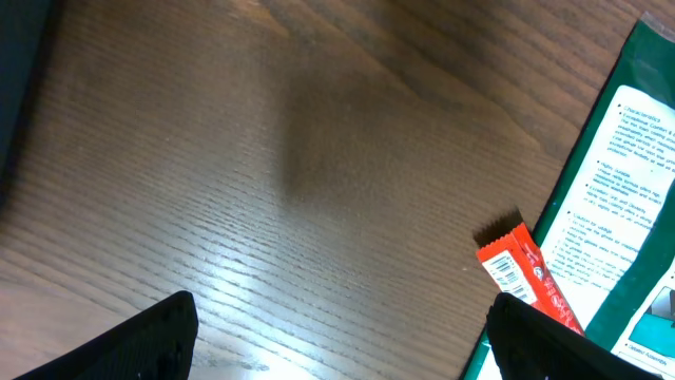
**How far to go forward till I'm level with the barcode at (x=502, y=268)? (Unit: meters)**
0.083m

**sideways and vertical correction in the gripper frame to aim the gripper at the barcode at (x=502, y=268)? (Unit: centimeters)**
9.2cm to the right, 5.2cm down

